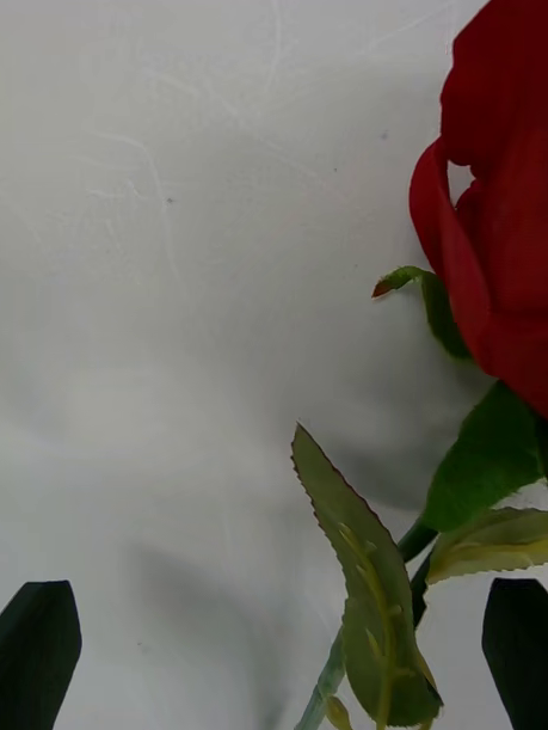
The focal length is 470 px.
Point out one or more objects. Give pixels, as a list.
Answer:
- red flower [504, 219]

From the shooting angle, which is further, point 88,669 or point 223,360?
point 88,669

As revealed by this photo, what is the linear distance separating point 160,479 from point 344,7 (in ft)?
0.385

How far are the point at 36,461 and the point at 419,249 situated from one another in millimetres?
115

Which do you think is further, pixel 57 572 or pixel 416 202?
pixel 57 572

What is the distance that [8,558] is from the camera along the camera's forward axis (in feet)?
0.466

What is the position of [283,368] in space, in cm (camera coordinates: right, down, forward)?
(0.2, 0.1, 11.5)

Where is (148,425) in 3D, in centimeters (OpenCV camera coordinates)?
(-3.3, 1.6, 12.4)

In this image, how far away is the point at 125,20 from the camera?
0.314 feet

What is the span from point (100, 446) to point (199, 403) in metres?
0.031

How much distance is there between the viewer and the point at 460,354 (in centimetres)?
11.0

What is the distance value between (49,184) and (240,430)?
74 mm

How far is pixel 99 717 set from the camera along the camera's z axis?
0.526ft

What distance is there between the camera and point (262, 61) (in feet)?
0.314

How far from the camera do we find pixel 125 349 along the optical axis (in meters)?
0.118

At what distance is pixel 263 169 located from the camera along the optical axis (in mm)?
102

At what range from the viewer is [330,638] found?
0.457ft
